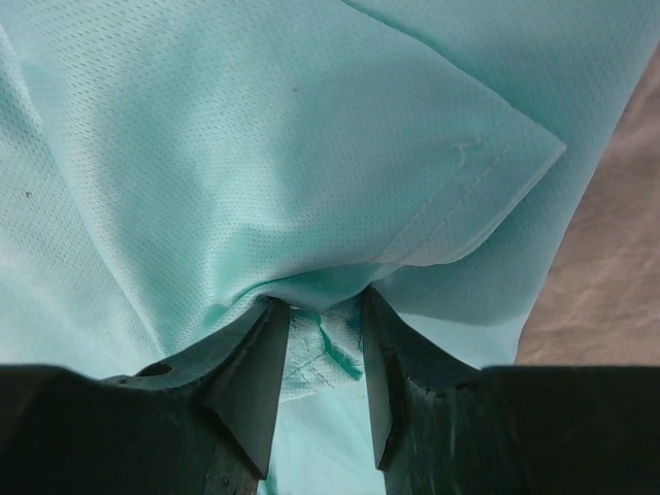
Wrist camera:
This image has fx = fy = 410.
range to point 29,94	11.5cm
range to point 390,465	7.3cm
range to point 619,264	13.3cm
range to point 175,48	10.5cm
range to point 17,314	16.7cm
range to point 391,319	10.8cm
